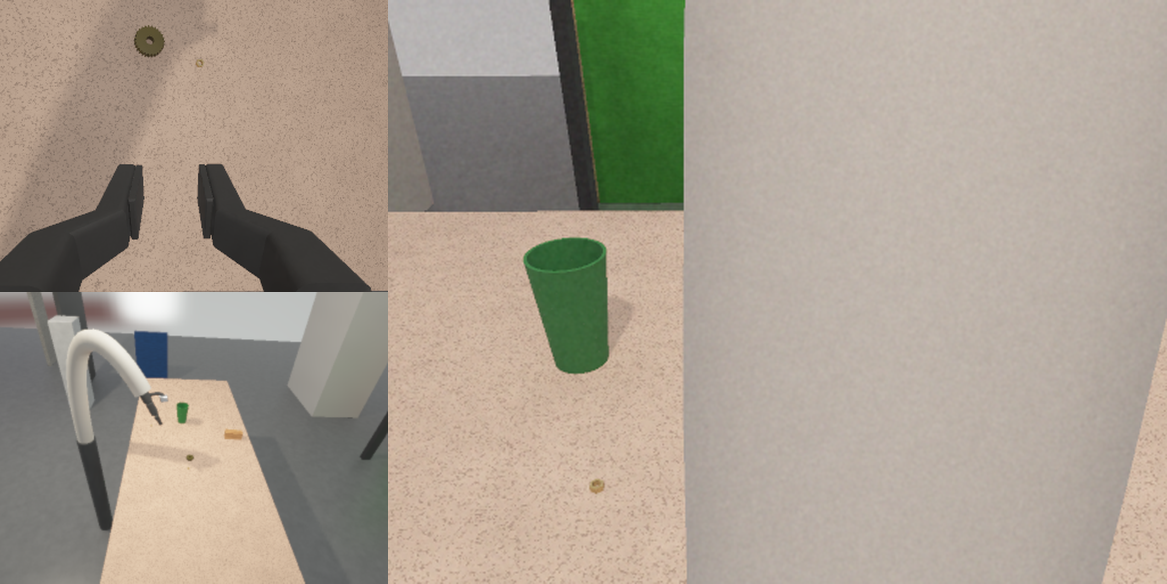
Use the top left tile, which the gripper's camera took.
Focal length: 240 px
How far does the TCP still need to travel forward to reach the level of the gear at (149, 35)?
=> 23.3 cm.
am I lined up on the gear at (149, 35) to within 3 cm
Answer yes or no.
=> No.
